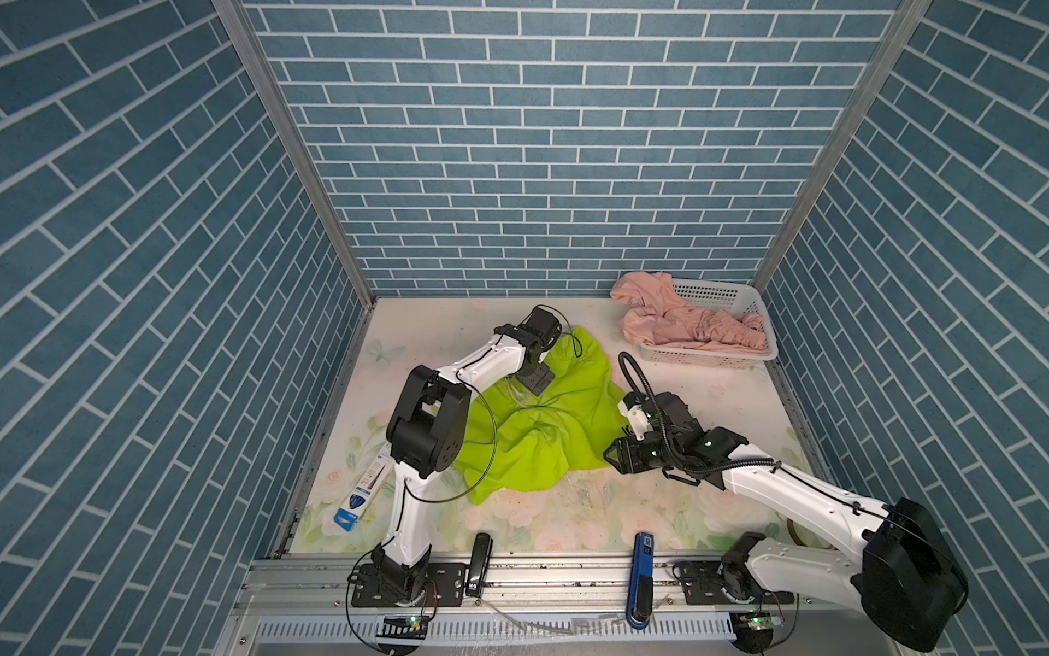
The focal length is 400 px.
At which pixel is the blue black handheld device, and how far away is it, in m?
(640, 592), 0.722 m
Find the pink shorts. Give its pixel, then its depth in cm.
(651, 312), 110.2 cm
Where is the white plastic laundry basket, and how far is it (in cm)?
(742, 299), 114.9 cm
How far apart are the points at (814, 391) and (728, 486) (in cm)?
57.8
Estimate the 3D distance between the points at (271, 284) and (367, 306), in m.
0.447
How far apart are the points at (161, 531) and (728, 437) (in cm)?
85.4
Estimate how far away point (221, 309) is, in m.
0.709
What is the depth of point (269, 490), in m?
0.832
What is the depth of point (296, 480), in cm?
93.0
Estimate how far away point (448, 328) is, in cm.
117.4
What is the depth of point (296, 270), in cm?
93.5
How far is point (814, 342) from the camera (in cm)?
99.3
